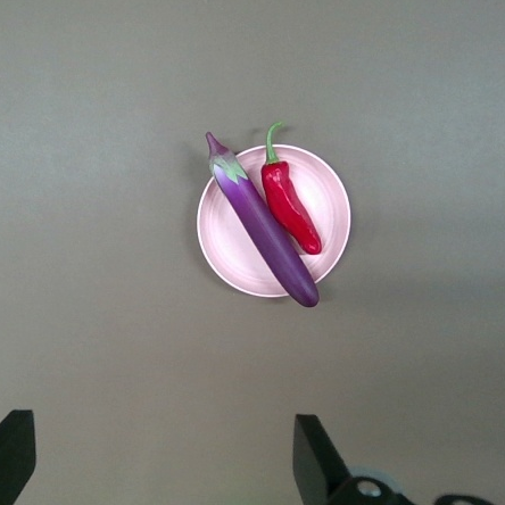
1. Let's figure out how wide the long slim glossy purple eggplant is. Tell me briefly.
For the long slim glossy purple eggplant, the width is 3.5 centimeters.
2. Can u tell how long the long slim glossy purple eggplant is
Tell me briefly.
The length of the long slim glossy purple eggplant is about 25.3 centimeters.
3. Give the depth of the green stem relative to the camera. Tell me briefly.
From where the picture was taken, the green stem is about 55.3 centimeters away.
